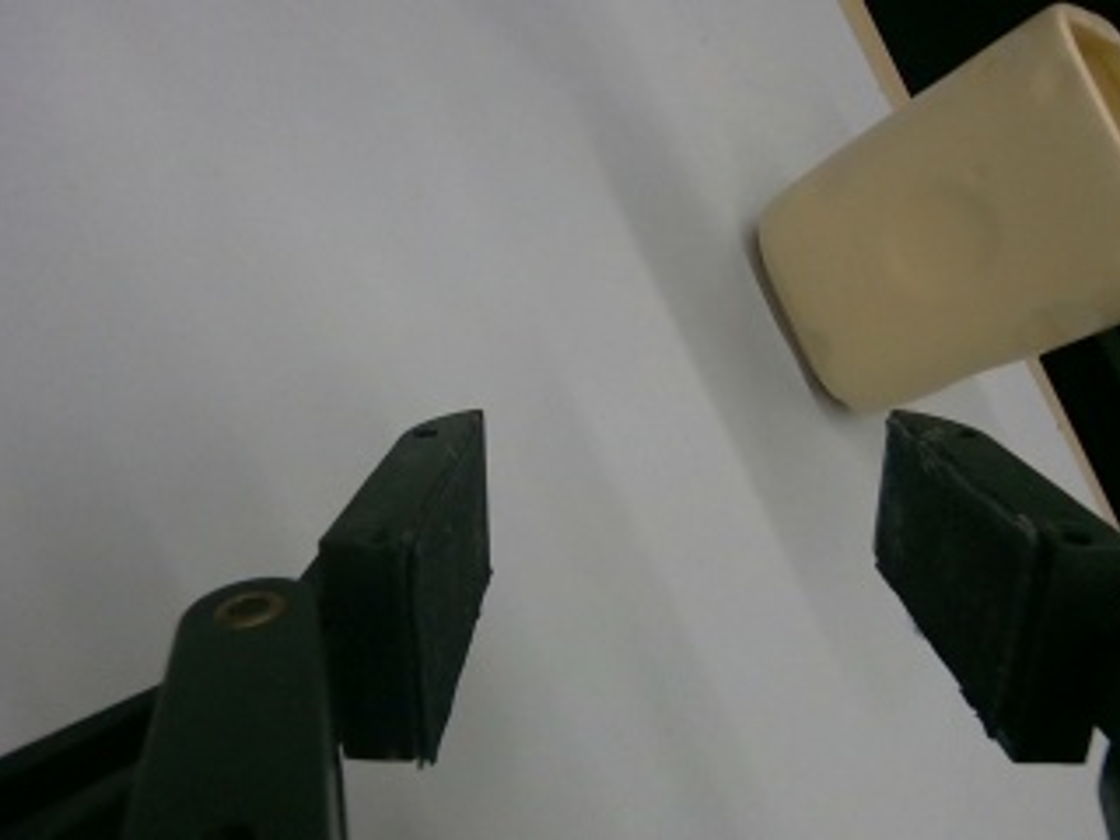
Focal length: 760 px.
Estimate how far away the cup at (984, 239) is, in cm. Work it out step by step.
Actual size ≈ 8.2 cm
Endpoints: (914, 99), (1042, 355)
Size in the image = √((1042 − 914)² + (355 − 99)²) = 286 px
Distance from the camera = focal length × actual size / size in the image = 760 × 8.2 / 286 = 21.8 cm
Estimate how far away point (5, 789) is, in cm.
5.5
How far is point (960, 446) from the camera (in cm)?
9.0
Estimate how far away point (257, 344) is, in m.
0.148
